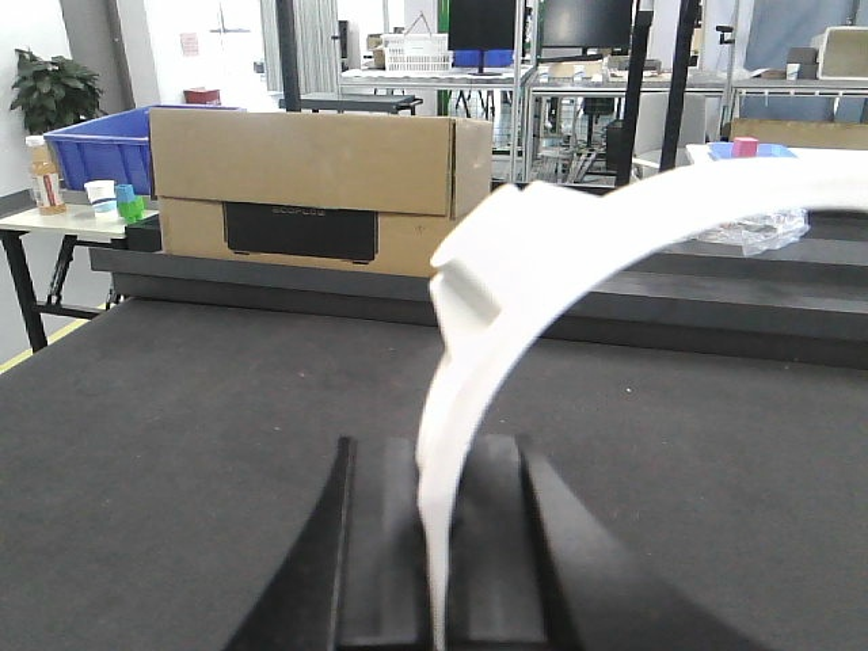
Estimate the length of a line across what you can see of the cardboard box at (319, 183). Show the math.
Physical size ≈ 21.6 cm
Endpoints: (316, 266), (322, 114)
Size in the image = √((322 − 316)² + (266 − 114)²) = 152 px
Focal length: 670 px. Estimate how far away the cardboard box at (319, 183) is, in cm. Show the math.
Distance from the camera = focal length × physical size / size in the image = 670 × 21.6 / 152 = 95.2 cm
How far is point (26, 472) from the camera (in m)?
0.68
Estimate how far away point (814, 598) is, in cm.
51.8
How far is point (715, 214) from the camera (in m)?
0.09
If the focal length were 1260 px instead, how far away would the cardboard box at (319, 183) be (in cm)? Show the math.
Distance from the camera = focal length × physical size / size in the image = 1260 × 21.6 / 152 = 179.1 cm
